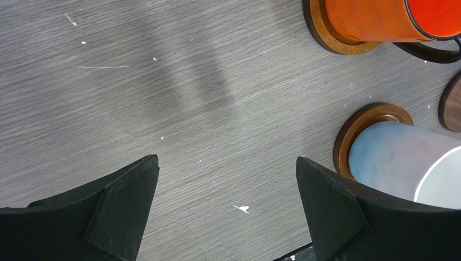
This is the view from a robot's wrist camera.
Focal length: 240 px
Does the reddish-brown round wooden coaster located at [450, 100] lie closer than 60 cm to the tips of the claw? True or false?
True.
how far is the handle located at [436, 55] away from the gripper tips
Use centimeters. Digits only.
20.4
